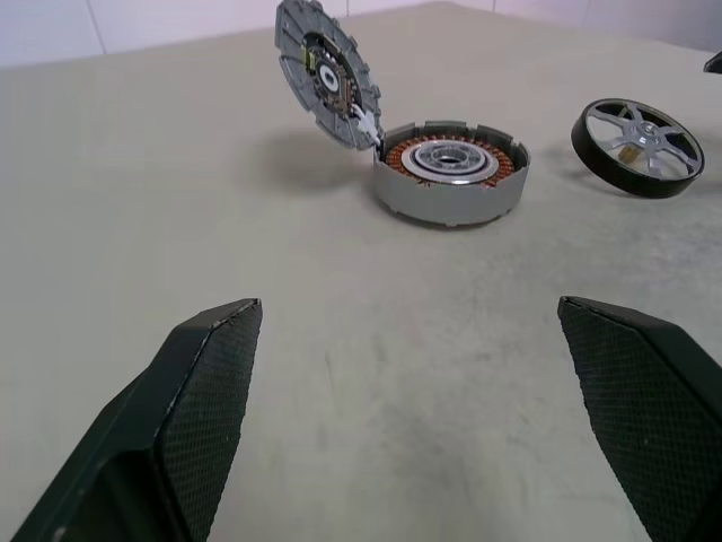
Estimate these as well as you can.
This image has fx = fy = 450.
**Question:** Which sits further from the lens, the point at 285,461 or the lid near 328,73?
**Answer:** the lid near 328,73

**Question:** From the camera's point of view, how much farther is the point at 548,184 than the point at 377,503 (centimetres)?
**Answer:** ~15.0 cm

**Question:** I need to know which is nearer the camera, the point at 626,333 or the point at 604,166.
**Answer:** the point at 626,333

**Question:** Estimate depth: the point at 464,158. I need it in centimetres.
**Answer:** ~27.0 cm

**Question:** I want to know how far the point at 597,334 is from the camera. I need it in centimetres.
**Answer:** ~8.8 cm

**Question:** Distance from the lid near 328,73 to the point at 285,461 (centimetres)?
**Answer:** ~20.1 cm

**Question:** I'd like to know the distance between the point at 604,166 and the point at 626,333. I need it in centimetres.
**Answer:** ~23.1 cm

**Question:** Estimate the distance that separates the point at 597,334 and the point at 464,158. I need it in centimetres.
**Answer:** ~20.1 cm

